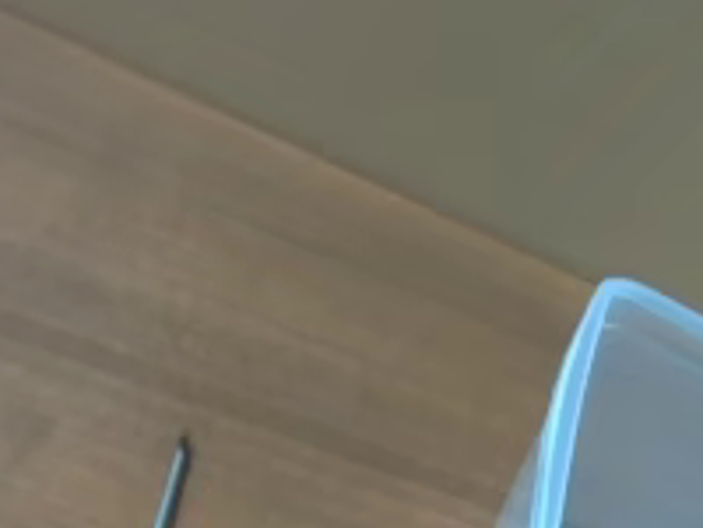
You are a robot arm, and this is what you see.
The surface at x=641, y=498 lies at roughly 0.405 m from the camera.
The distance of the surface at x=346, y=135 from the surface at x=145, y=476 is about 0.299 m.
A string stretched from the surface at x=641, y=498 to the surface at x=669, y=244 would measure 0.241 m.
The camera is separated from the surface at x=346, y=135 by 0.622 m.
